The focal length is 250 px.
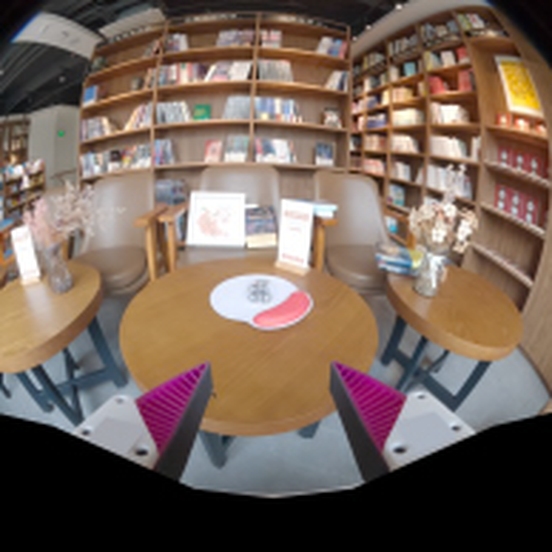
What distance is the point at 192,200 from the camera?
1.20 meters

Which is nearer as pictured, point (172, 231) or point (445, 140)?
point (172, 231)

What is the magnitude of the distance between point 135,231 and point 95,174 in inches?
50.77

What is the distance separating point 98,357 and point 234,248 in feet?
3.03

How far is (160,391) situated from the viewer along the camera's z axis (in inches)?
4.35

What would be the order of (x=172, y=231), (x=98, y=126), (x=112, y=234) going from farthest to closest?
(x=98, y=126) → (x=112, y=234) → (x=172, y=231)

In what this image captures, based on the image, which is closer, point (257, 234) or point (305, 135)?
point (257, 234)

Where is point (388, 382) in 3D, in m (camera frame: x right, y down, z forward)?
(0.532, 0.506, 1.015)

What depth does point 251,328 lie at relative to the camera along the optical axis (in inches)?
20.51

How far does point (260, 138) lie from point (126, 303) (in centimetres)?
171.3

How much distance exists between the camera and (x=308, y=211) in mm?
694

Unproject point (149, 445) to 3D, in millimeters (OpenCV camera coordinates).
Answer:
(-45, 62, 65)

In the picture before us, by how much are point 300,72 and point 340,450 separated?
115.98 inches

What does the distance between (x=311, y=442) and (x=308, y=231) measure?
73.9 cm

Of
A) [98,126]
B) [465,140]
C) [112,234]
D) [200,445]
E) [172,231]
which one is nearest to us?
[200,445]

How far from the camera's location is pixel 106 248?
1.14m

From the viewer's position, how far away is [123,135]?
1.73 meters

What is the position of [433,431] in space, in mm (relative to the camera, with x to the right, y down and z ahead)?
(61, 60, 66)

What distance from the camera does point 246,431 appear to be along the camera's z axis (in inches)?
12.60

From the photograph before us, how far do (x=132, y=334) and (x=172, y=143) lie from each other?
6.749ft

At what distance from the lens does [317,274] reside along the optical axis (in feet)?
2.54

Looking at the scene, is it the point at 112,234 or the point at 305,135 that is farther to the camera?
the point at 305,135

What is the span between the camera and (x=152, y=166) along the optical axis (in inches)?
73.15
